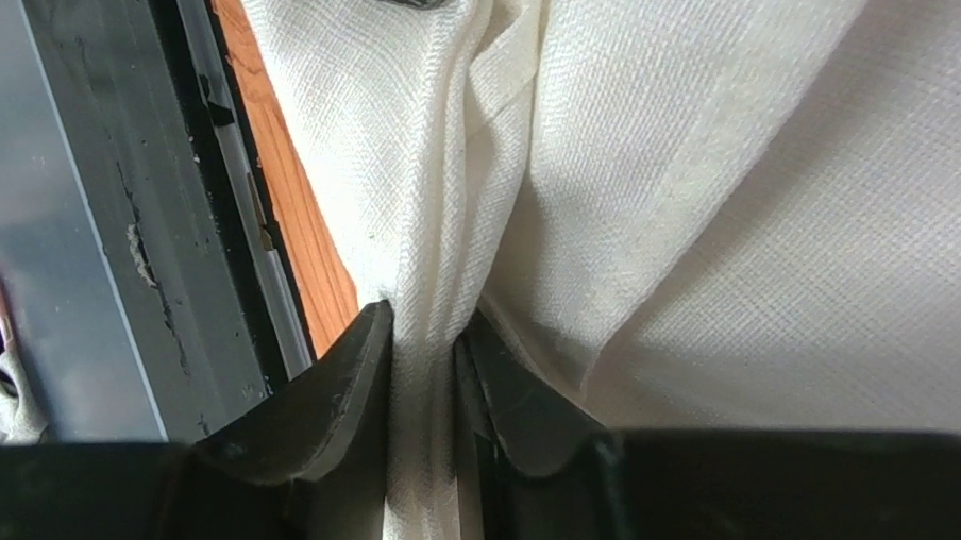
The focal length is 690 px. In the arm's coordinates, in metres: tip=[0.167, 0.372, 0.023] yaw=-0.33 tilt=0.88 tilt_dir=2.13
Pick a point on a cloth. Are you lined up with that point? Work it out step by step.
Cloth: pixel (728, 137)
Spot straight below the gripper: (459, 298)
Gap right in the picture ≈ 0.057 m
Gap up in the picture ≈ 0.047 m
Picture right, in the arm's axes = (cos(yaw), sin(yaw)) = (cos(-0.33), sin(-0.33)) = (0.946, -0.324)
Picture up, in the arm's axes = (-sin(yaw), cos(yaw)) = (0.324, 0.946)
Move = gap right × picture right + gap up × picture up = 0.057 × (0.946, -0.324) + 0.047 × (0.324, 0.946) = (0.069, 0.026) m
Target = tip + move = (0.167, 0.372) + (0.069, 0.026) = (0.236, 0.398) m
Distance to move = √(0.069² + 0.026²) = 0.074 m
Lined up (within 0.02 m)? 0.074 ≥ 0.02, so no
